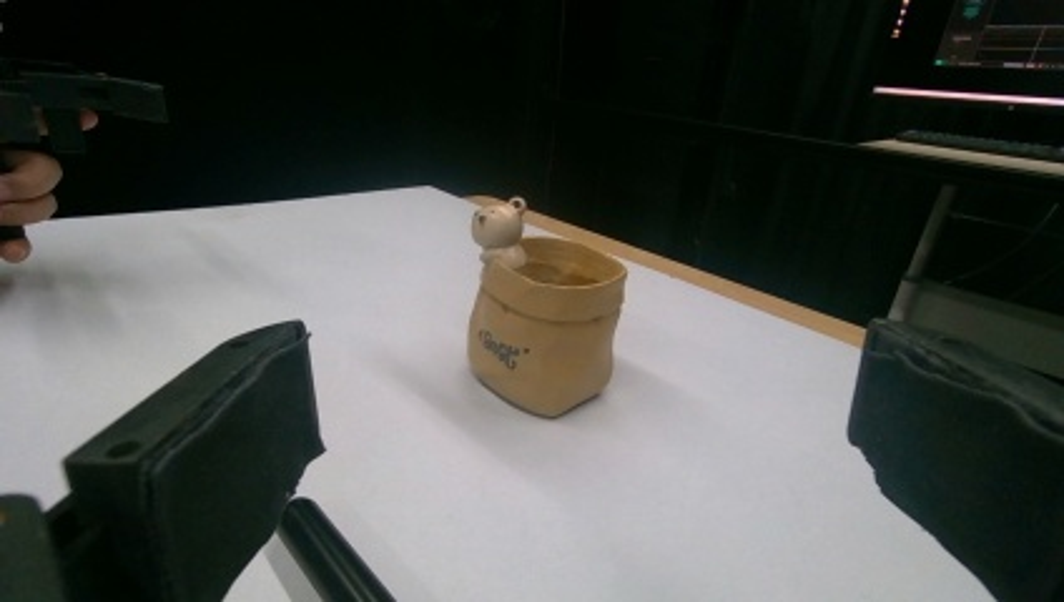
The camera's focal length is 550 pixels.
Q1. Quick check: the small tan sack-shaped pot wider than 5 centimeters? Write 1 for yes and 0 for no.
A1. 1

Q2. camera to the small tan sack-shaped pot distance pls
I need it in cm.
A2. 26.7 centimeters

